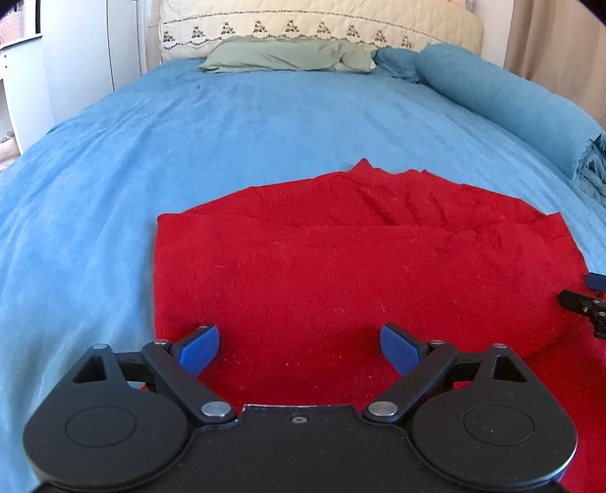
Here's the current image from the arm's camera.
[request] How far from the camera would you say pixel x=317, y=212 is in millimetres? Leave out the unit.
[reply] 223
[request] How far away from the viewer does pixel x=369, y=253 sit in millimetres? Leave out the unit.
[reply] 188
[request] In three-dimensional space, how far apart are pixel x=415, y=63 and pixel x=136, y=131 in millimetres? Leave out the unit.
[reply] 1119
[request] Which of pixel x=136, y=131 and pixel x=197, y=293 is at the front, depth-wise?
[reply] pixel x=197, y=293
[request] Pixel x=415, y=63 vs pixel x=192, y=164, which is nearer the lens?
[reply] pixel x=192, y=164
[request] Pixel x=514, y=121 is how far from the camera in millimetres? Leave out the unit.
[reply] 504
